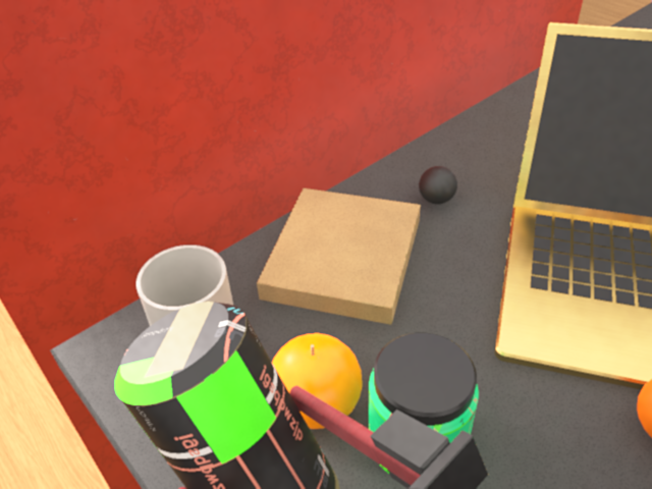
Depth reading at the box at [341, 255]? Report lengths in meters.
0.634 m

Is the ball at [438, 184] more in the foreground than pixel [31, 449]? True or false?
true

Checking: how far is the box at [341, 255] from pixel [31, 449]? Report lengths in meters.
1.066 m

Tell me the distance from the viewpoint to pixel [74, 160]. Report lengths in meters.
0.670 m

